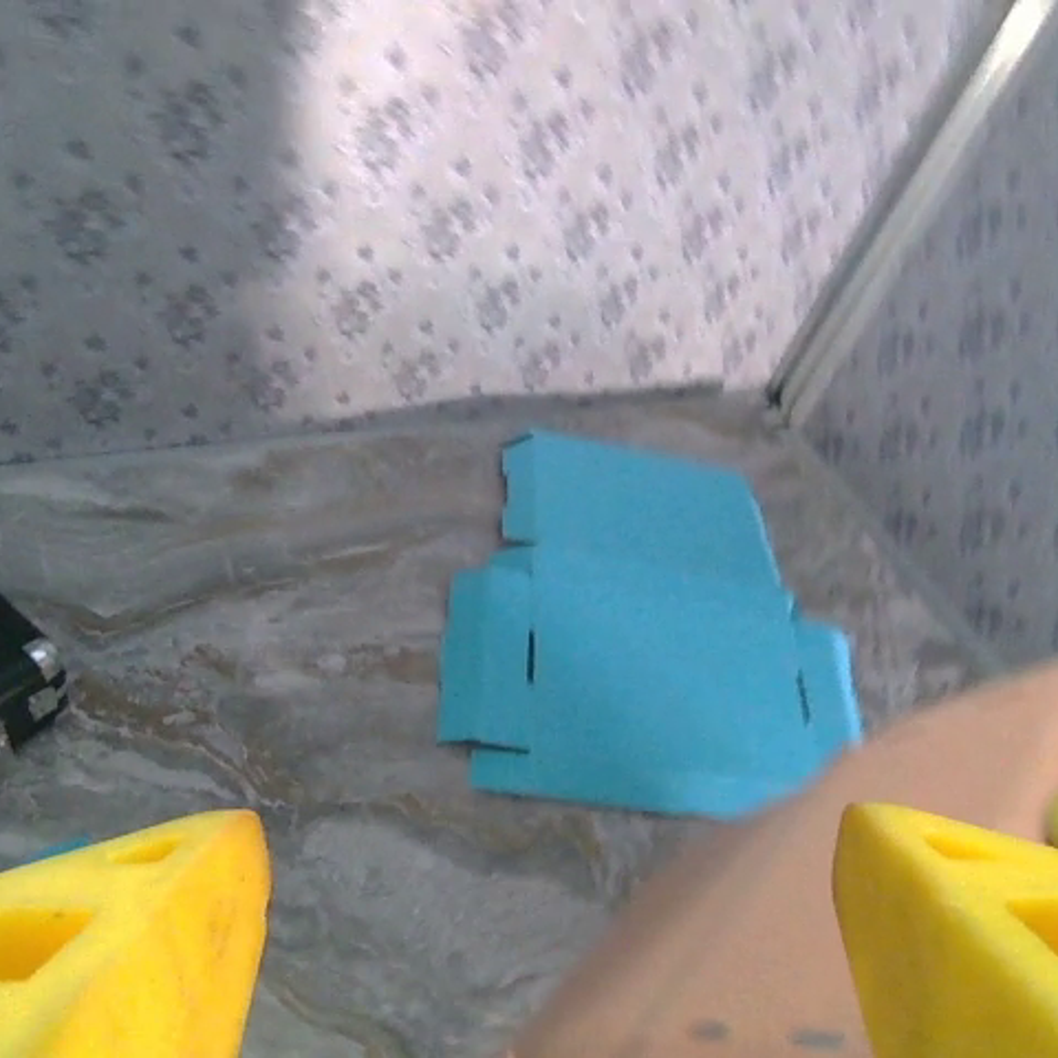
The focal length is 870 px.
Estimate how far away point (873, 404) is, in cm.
86.1
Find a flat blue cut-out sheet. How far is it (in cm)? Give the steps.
Location: (635, 662)
Opposite edges: (449, 602), (849, 656)
Span in pixels = √((849 - 449)² + (656 - 602)²) = 404 px
Actual span ≈ 29.5 cm
Depth = focal length · actual span / span in pixels = 870 · 29.5 / 404 = 63.5 cm
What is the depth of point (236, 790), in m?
0.47
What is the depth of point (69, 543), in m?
0.54
